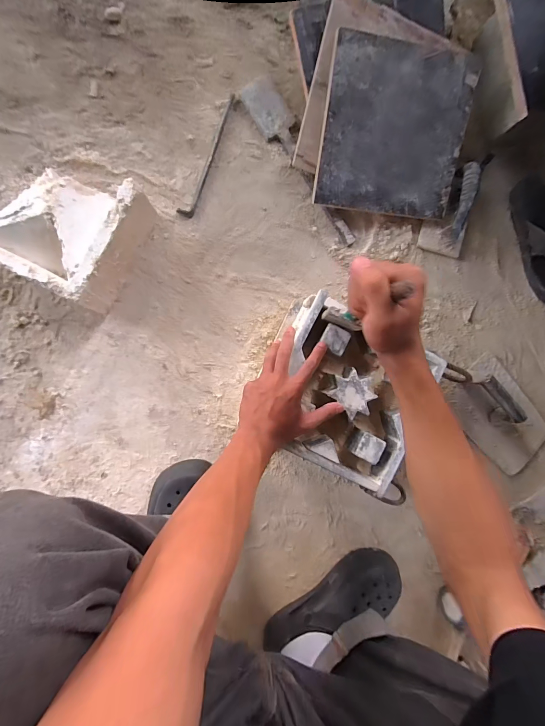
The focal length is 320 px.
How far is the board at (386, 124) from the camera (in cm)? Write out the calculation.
Edge pixels: (410, 42), (376, 213)
Real size ≈ 28.9 cm
Size in pixels = √((410 - 376)² + (213 - 42)²) = 174 px
Depth = focal length × real size / size in pixels = 320 × 28.9 / 174 = 53.1 cm
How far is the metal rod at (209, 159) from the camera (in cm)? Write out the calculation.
Edge pixels: (236, 97), (181, 216)
Real size ≈ 22.8 cm
Size in pixels = √((236 - 181)² + (216 - 97)²) = 131 px
Depth = focal length × real size / size in pixels = 320 × 22.8 / 131 = 55.7 cm
